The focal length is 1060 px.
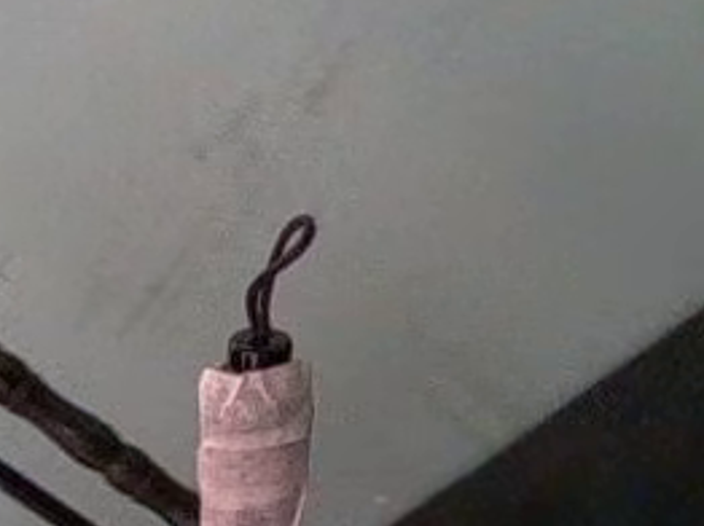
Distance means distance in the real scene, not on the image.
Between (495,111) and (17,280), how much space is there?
0.215 m

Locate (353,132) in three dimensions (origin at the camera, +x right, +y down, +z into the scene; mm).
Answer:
(-1, -47, 403)

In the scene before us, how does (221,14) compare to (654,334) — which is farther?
(654,334)

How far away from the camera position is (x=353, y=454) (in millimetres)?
486

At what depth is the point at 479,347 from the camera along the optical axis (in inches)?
17.61

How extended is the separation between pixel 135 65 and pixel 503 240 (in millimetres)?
154

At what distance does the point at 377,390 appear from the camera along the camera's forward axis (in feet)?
1.527

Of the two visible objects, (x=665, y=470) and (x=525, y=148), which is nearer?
(x=665, y=470)

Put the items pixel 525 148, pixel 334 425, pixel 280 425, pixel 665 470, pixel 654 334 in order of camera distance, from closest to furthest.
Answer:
pixel 280 425 < pixel 665 470 < pixel 525 148 < pixel 654 334 < pixel 334 425

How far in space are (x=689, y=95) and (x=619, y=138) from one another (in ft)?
0.084

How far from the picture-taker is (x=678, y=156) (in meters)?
0.396

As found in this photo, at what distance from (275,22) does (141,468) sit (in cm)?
18.3

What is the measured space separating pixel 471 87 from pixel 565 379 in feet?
0.438

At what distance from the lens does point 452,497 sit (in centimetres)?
47.6

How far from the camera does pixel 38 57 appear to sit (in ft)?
1.313

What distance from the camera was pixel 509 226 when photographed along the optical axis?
417 millimetres

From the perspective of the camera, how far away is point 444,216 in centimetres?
41.8

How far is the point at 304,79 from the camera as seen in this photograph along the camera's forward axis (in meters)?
0.395

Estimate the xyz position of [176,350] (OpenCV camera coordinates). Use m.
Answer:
(-0.078, 0.039, 0.466)

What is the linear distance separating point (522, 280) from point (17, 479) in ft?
0.757

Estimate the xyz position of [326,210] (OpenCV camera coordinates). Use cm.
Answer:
(-1.1, -2.0, 42.2)

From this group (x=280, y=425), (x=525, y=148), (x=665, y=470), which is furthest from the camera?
(x=525, y=148)
